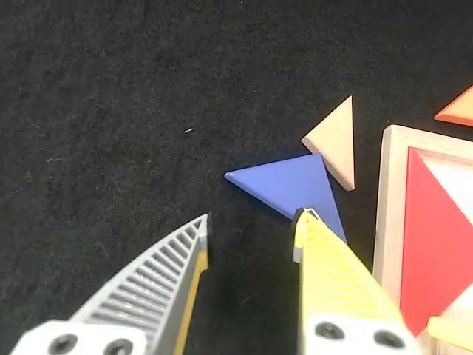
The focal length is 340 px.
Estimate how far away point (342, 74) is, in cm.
18.3
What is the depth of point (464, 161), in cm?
18.0
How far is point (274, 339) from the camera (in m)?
0.149
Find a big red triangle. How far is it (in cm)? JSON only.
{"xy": [437, 257], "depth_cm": 16.1}
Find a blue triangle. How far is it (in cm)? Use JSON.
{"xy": [288, 185], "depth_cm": 15.7}
